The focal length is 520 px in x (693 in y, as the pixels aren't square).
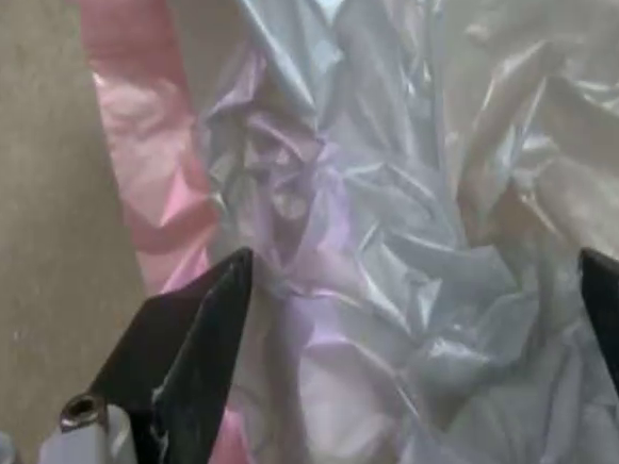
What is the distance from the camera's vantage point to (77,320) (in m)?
0.367

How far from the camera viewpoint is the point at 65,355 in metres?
0.359

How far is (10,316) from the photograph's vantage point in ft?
1.188

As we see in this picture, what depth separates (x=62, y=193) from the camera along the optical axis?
39.2 cm

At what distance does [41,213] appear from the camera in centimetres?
38.6

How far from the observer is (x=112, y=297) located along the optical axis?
375mm

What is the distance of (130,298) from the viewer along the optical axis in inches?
14.79
